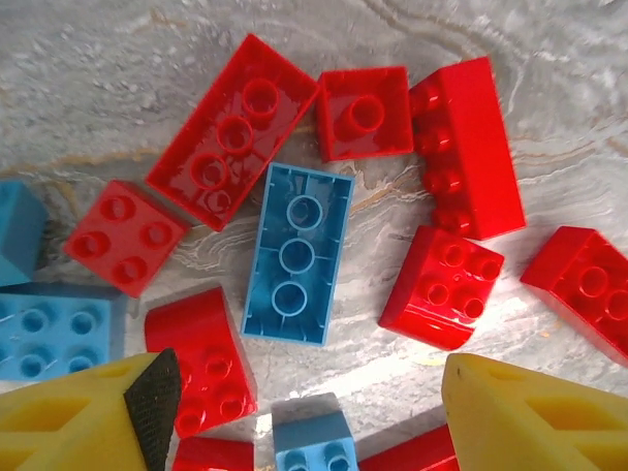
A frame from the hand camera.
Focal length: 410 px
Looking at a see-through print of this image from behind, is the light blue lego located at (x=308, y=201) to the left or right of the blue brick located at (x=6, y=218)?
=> left
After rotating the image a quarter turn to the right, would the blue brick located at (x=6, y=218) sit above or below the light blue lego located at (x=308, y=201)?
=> above
